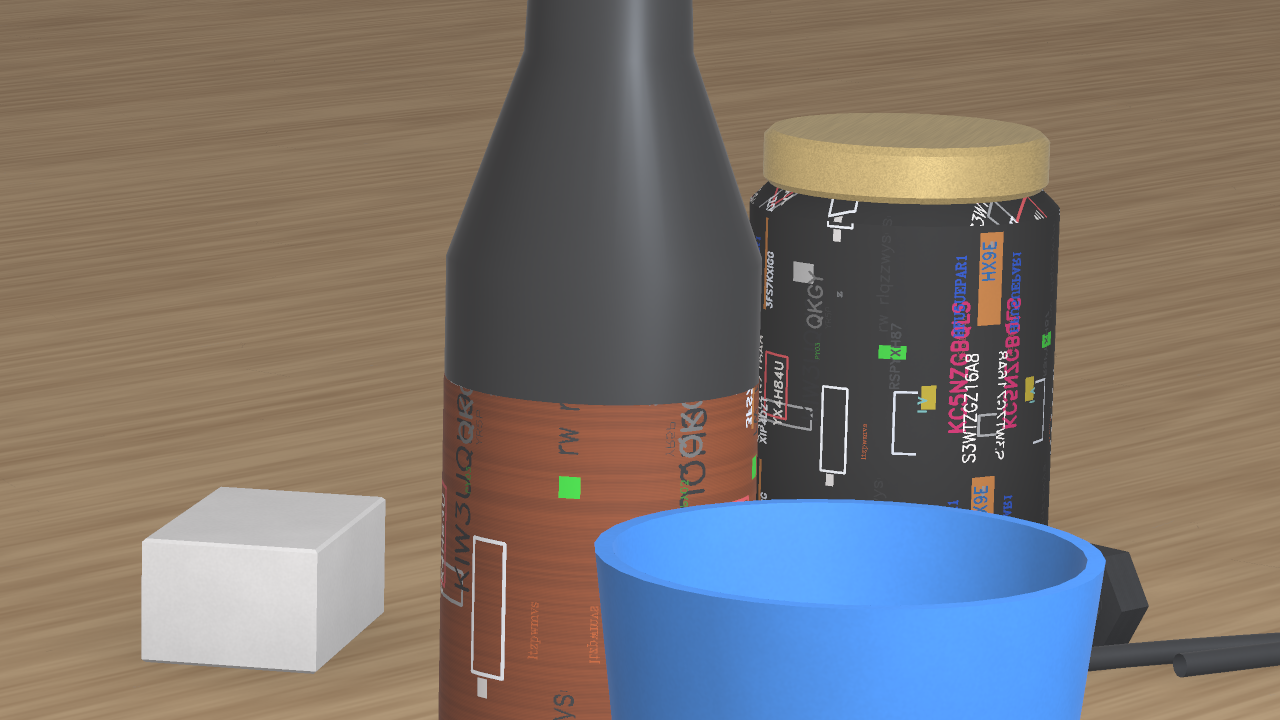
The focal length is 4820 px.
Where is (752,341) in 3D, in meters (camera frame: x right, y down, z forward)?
(0.021, -0.003, 0.906)

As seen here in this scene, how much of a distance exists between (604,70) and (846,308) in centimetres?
38.4

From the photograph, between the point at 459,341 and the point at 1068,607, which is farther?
the point at 459,341

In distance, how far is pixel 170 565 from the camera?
3.801 feet

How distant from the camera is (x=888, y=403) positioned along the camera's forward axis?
4.163 ft

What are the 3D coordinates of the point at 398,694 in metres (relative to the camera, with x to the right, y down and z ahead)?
(-0.057, 0.079, 1.139)

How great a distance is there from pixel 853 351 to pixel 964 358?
29 millimetres

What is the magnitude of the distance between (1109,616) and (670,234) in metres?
0.332

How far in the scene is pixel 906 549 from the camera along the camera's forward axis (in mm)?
838

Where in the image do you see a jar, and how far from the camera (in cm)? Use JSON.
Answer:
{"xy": [907, 312], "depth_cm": 126.4}

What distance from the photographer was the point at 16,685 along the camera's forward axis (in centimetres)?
113.9

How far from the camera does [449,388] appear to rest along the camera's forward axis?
0.909 m

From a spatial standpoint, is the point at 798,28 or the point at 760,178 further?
the point at 798,28

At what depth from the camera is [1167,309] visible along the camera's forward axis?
1.714m

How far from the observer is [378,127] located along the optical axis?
215.6 cm

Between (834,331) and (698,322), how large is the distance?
38.1 cm

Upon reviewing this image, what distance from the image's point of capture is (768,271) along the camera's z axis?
128.5cm

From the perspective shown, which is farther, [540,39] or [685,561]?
[540,39]
